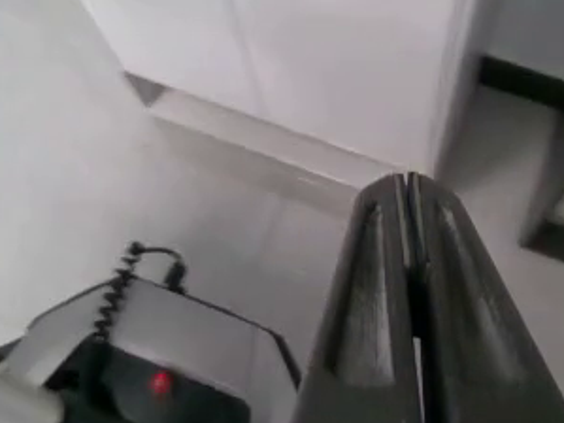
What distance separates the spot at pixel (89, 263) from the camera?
It's about 1137 millimeters away.
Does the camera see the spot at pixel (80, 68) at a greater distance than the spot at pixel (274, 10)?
yep
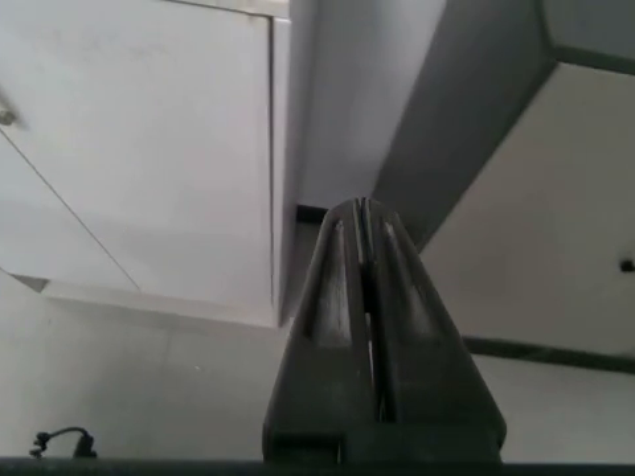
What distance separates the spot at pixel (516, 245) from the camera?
It's about 554 millimeters away.
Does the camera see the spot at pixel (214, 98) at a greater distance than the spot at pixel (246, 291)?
nope
